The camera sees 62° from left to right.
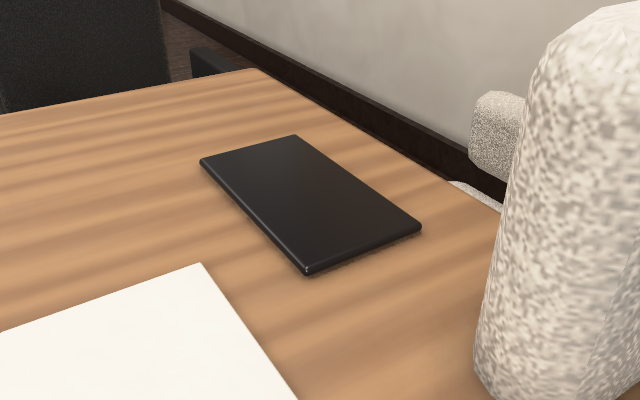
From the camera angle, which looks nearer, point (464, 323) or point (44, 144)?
point (464, 323)

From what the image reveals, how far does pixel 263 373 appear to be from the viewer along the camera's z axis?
0.33m

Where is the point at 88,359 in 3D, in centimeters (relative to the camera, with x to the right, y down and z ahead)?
(-14.6, 10.0, 33.6)

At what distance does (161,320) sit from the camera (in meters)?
0.36

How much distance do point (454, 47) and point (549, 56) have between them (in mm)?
1839

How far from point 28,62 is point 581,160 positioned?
139.7 centimetres

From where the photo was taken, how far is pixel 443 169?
83.15 inches

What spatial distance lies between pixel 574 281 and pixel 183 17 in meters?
4.38

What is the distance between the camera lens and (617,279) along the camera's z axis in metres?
0.25

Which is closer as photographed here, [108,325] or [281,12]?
[108,325]

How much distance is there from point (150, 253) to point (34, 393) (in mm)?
144

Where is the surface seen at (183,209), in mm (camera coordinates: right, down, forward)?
(-126, 9, 493)

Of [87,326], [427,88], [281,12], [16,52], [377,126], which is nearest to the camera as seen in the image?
[87,326]

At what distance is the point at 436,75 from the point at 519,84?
39.2cm

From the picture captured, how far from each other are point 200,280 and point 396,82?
2027mm

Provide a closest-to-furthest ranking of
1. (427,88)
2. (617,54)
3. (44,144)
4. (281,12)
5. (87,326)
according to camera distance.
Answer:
(617,54)
(87,326)
(44,144)
(427,88)
(281,12)

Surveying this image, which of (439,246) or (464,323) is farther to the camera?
(439,246)

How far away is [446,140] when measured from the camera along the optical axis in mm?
2078

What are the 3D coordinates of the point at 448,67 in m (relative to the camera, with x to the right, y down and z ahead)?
(0.485, -0.500, 2.015)

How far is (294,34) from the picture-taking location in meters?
2.92

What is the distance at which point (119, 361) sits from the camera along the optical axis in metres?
0.33

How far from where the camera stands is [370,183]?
1.751 ft

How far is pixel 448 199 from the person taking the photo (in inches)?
19.99
